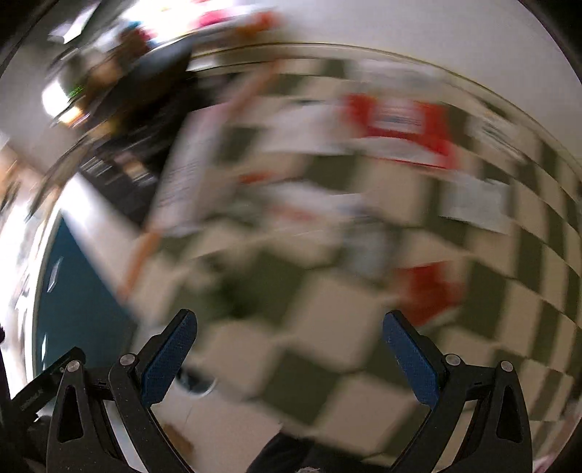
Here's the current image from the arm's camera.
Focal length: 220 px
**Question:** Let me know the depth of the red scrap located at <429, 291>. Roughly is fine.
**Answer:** 7 in

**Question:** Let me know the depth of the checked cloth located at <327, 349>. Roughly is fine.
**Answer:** 7 in

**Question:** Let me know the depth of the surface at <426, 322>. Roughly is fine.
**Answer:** 7 in

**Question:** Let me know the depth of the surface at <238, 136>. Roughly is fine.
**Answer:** 12 in

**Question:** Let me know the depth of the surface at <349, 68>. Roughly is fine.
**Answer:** 12 in

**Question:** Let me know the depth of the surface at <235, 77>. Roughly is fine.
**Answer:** 14 in

